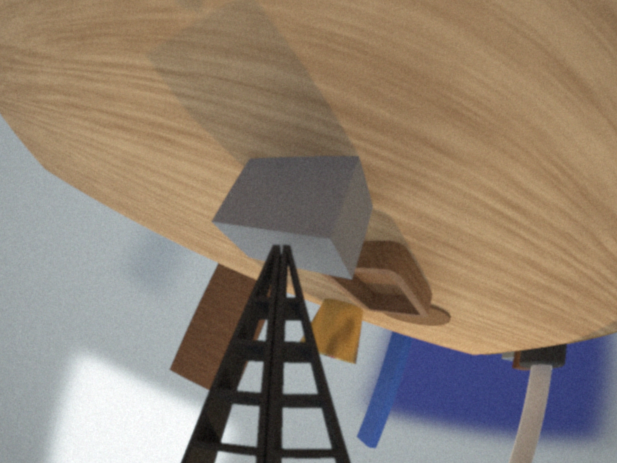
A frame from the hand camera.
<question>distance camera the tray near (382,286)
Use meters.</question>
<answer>0.247</answer>
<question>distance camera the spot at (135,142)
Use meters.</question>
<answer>0.179</answer>
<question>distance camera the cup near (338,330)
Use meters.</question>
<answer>0.328</answer>
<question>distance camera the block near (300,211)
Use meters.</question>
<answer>0.114</answer>
